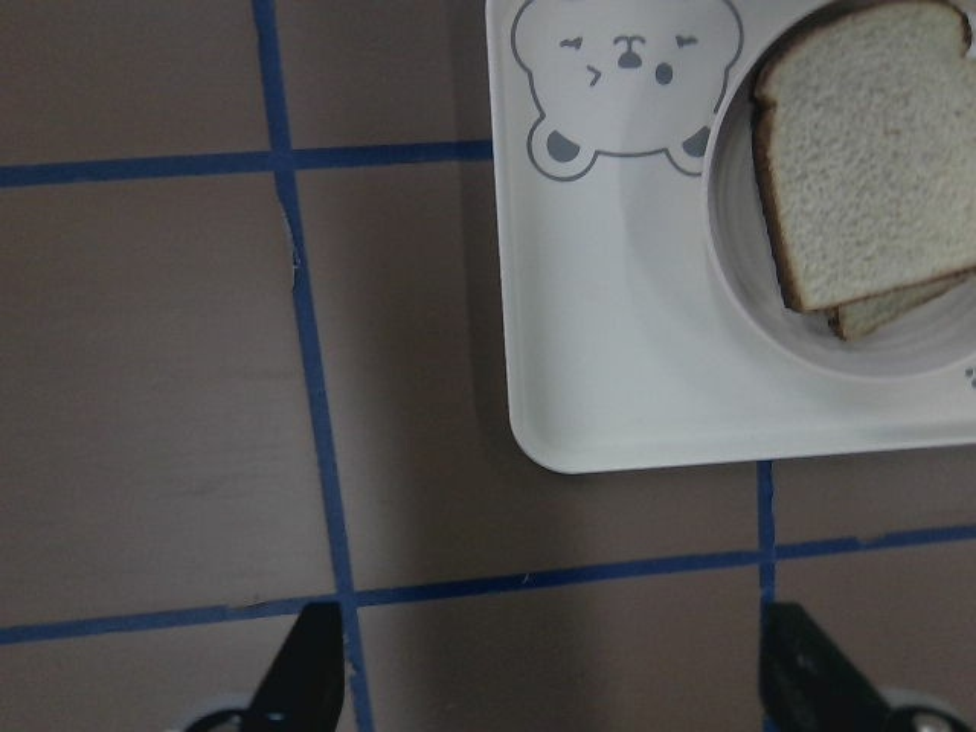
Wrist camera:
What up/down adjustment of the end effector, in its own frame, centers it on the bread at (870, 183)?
up: 12.8 cm
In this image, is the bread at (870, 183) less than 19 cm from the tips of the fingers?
nope
